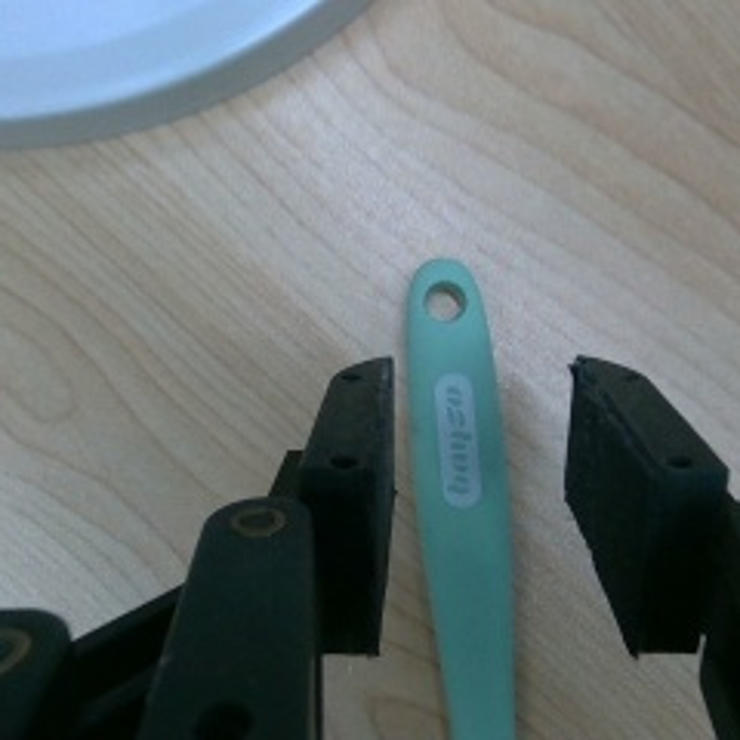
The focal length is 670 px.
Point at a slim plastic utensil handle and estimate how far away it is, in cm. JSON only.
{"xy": [464, 501], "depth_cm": 12.7}
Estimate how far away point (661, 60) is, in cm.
13.8
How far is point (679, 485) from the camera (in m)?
0.07
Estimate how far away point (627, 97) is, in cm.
13.7
